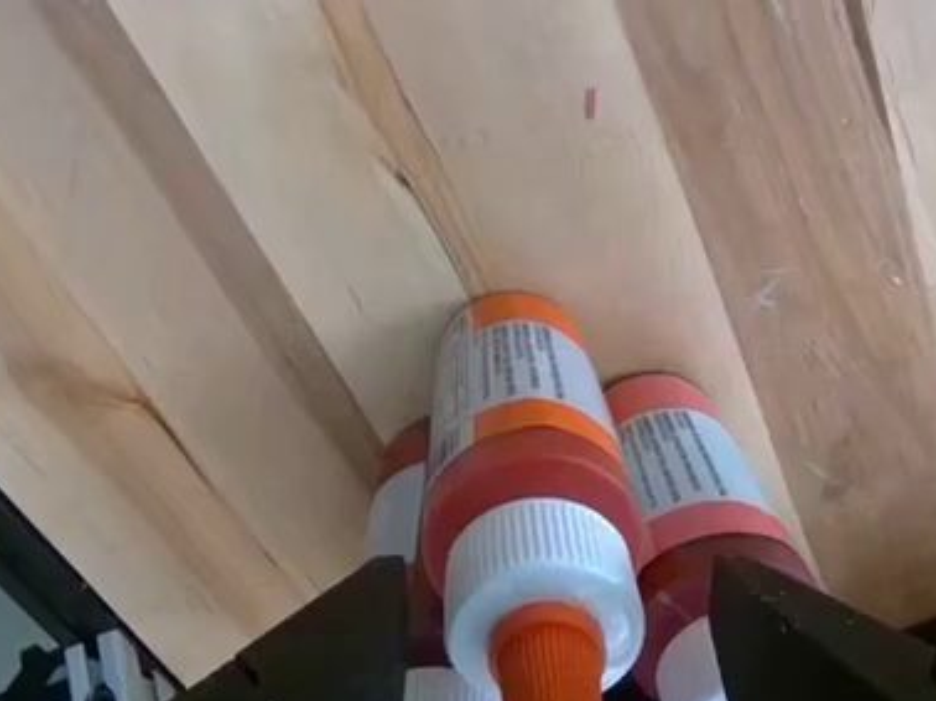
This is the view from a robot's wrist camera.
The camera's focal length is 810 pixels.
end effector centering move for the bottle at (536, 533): 0.006m left and 0.010m up
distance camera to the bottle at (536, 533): 0.102m
